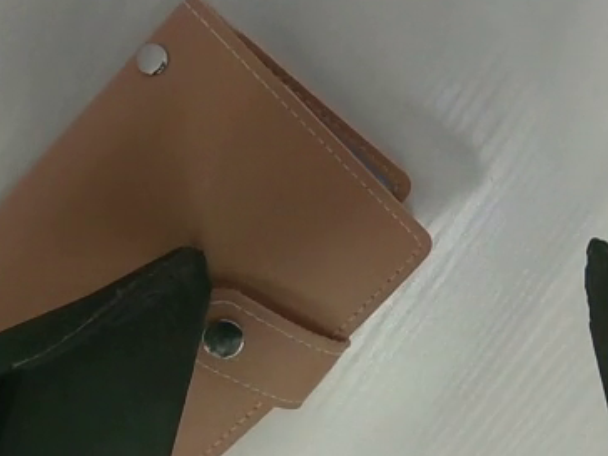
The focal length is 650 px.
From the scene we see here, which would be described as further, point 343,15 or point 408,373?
point 408,373

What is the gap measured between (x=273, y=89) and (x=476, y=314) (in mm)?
90

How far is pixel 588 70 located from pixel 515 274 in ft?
0.20

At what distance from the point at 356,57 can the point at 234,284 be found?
61 millimetres

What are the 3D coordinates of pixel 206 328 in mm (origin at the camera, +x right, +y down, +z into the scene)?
(-22, 23, 156)

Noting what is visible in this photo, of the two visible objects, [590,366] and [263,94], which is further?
[590,366]

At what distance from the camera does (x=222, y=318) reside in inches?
6.11

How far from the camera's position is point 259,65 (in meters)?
0.14

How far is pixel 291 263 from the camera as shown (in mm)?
155

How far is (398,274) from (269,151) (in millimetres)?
43

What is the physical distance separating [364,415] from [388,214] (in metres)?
0.07

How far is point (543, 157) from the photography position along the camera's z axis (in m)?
0.17

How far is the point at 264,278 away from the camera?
15.6 cm

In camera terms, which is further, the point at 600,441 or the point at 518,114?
the point at 600,441

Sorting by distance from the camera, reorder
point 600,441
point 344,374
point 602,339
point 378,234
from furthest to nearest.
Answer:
point 600,441 → point 344,374 → point 378,234 → point 602,339

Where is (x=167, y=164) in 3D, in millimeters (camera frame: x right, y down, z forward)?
(-30, -14, 147)

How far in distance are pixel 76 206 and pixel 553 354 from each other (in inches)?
5.56

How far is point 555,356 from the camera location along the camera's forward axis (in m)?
0.20

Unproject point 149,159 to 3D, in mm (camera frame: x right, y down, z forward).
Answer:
(-34, -15, 147)

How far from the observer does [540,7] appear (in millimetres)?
154

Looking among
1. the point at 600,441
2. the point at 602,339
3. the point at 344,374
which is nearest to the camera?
the point at 602,339

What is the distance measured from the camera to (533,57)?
0.523ft

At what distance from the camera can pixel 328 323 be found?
0.16 metres
